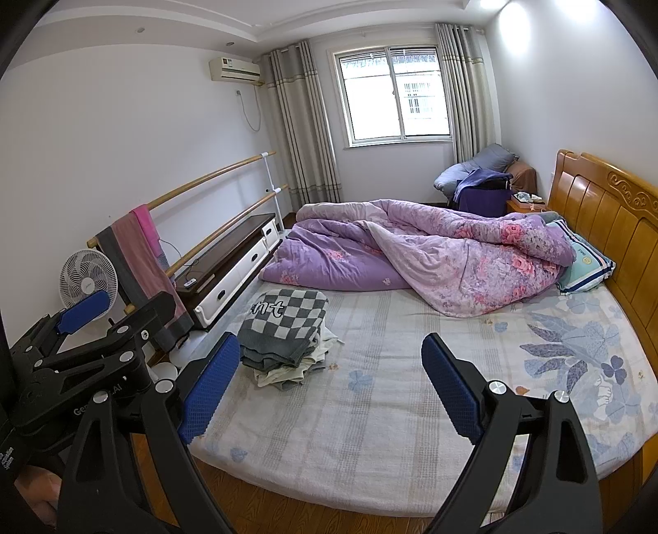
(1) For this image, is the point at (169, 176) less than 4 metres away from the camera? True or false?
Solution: True.
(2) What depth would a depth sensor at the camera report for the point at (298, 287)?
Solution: Approx. 1.31 metres.
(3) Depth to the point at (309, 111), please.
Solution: Approx. 2.94 metres.
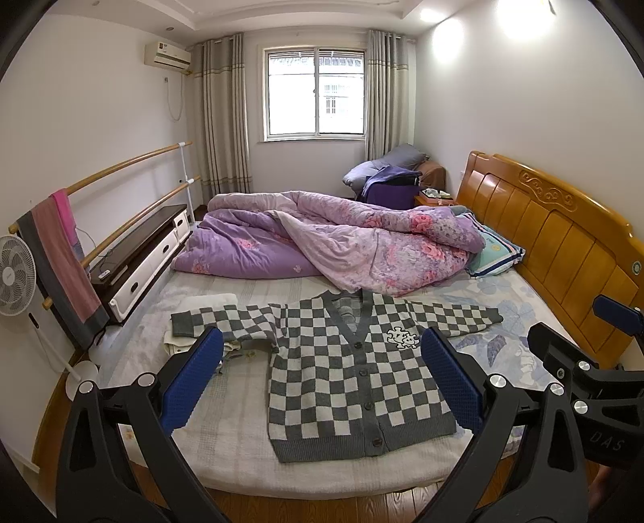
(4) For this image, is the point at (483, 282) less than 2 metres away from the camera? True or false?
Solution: True.
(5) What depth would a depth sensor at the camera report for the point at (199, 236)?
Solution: Approx. 1.28 metres.
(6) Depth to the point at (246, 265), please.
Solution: Approx. 1.15 metres.
